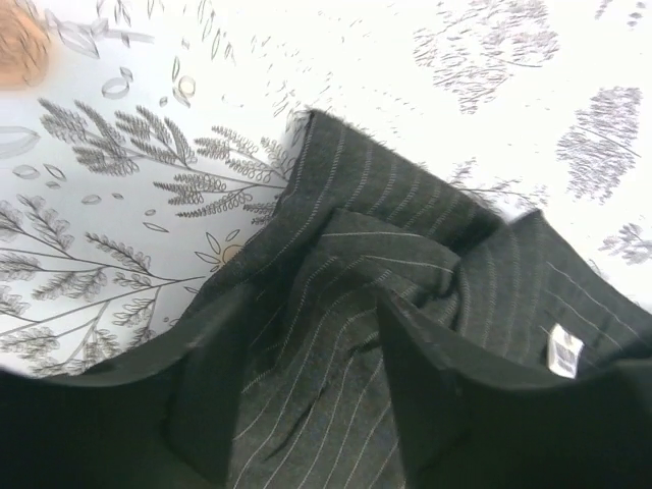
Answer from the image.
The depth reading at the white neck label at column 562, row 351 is 19.6 centimeters.
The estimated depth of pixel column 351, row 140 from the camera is 15.5 centimeters.
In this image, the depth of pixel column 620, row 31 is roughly 18.7 centimeters.
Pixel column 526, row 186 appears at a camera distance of 20.0 centimeters.
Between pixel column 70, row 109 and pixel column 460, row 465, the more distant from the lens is pixel column 70, row 109.
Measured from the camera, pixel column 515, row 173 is 19.5 centimeters away.
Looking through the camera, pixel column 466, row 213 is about 17.4 centimeters away.
